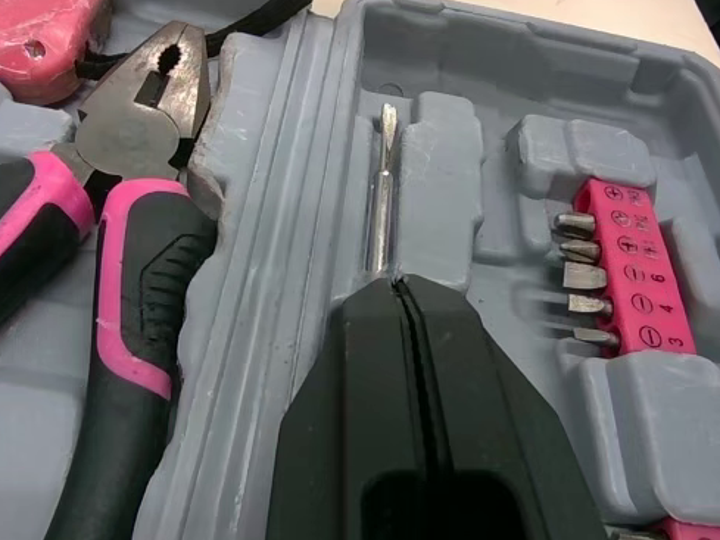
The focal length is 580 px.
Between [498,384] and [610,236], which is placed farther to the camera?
[610,236]

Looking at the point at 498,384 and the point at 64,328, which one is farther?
the point at 64,328

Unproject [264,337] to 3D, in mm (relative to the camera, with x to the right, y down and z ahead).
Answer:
(-17, 12, 103)

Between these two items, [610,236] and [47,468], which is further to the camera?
[610,236]

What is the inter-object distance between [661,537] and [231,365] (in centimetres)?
7.9

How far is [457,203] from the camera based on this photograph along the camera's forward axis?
0.427 feet

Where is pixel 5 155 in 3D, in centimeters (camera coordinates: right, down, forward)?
(-7.8, -2.5, 12.3)

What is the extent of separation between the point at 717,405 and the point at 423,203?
0.069 m

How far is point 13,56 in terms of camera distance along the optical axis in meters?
0.130

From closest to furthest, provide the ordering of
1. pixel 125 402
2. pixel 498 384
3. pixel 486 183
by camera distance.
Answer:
pixel 498 384 < pixel 125 402 < pixel 486 183

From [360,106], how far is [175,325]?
7.8cm

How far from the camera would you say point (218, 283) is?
0.108 meters

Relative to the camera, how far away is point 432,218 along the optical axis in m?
0.127

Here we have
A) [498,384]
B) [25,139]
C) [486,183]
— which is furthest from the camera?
[486,183]

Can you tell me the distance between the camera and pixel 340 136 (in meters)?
0.134

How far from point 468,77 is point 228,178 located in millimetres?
82

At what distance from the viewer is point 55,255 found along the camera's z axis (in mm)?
111

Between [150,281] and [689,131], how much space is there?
6.05 inches

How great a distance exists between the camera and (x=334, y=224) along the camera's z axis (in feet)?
0.399

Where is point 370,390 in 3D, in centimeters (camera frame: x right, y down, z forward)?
(0.1, 1.4, 6.8)

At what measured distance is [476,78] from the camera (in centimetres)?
16.8

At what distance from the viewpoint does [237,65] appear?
0.478 feet

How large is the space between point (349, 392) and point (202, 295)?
0.048 meters
